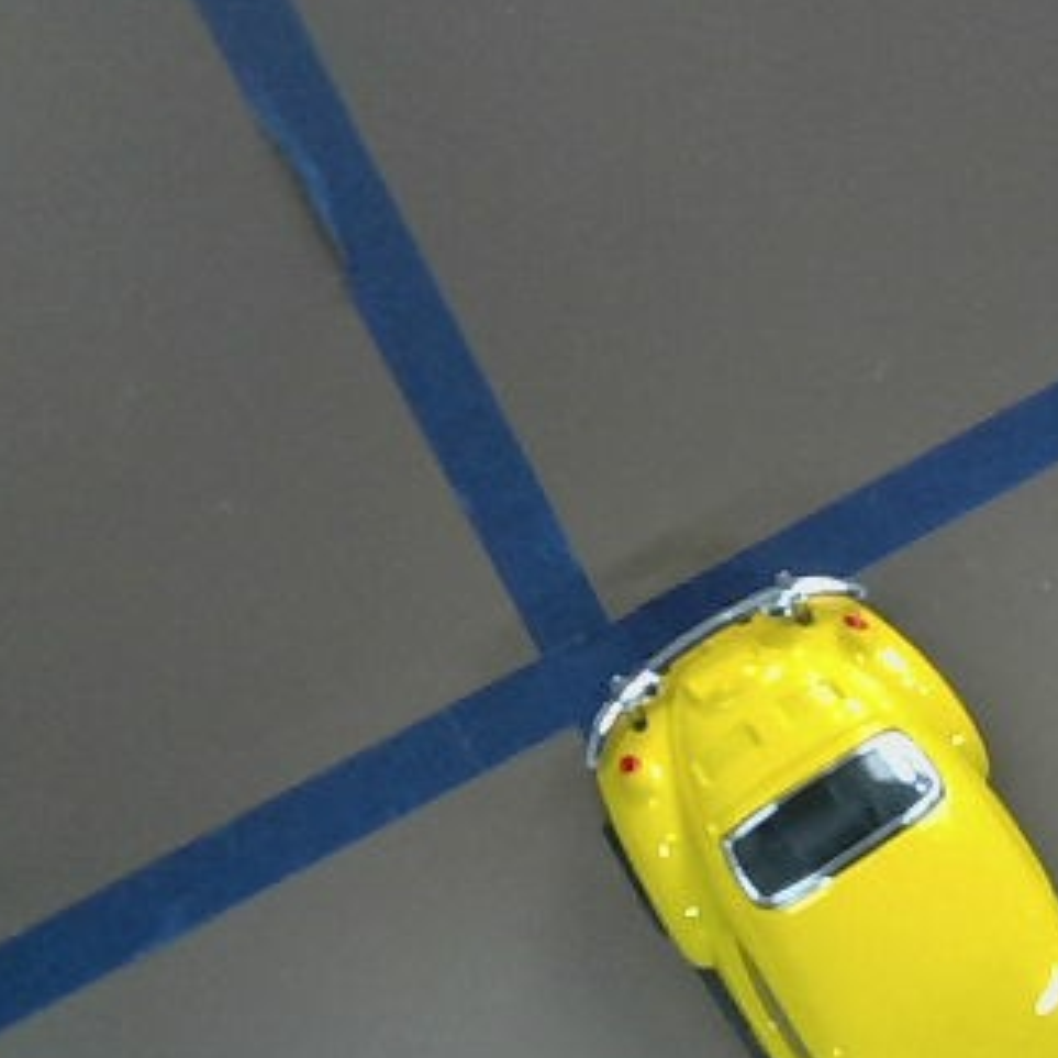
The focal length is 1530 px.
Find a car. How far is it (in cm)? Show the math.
Location: (809, 825)
Edge pixels: (749, 1043), (1039, 861)
Apparent size = sqrt((1039 - 749)**2 + (1043 - 861)**2) = 342 px
True size ~ 4.2 cm
Depth = focal length * true size / apparent size = 1530 * 4.2 / 342 = 18.8 cm
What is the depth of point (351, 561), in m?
0.19
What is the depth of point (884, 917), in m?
0.18
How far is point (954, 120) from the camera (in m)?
0.19
